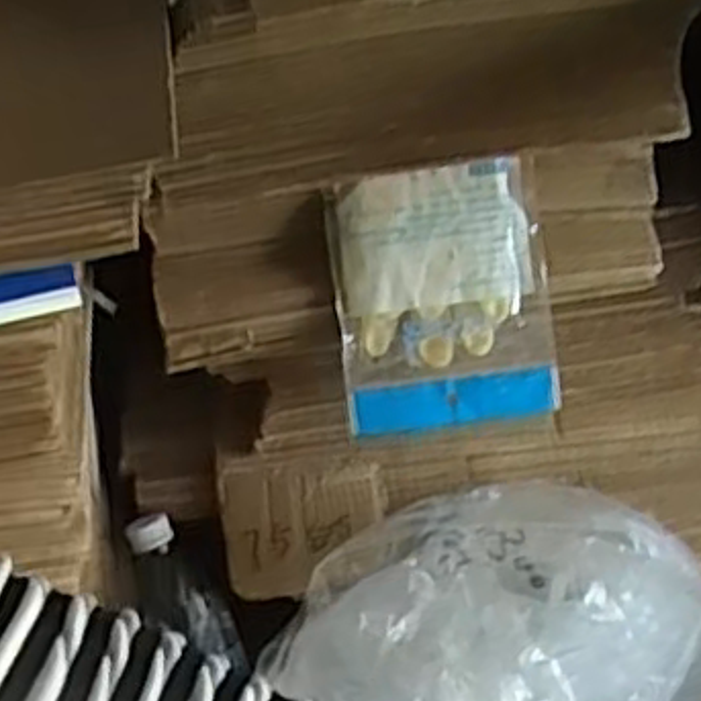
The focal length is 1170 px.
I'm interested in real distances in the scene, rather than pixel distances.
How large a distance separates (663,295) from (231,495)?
343 millimetres

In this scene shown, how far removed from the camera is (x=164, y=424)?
871 millimetres

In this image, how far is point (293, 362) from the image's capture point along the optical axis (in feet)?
2.725

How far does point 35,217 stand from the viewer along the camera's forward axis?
610mm

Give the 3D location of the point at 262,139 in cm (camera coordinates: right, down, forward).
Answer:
(-5.4, -13.1, 74.8)

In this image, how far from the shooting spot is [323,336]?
816 millimetres

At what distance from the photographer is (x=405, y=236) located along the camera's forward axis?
0.767 meters

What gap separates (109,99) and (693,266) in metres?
0.452

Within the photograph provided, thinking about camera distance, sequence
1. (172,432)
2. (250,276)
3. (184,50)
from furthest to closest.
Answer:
(172,432)
(250,276)
(184,50)

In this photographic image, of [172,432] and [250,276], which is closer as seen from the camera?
[250,276]

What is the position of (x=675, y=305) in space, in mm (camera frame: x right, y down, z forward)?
(236, -33, 844)

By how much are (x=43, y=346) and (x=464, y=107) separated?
29.7 cm

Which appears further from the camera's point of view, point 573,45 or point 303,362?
point 303,362

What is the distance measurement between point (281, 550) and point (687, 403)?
0.315m

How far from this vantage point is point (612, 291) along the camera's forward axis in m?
0.821

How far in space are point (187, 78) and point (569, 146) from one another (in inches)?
9.62

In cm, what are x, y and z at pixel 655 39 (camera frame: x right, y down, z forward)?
(19.3, -19.6, 74.8)

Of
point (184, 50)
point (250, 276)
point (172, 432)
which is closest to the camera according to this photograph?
point (184, 50)

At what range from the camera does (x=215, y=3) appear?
735 millimetres

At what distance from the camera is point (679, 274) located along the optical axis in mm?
850

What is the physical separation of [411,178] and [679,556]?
29.8 cm

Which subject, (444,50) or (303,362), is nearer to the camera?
(444,50)

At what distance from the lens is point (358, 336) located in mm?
777
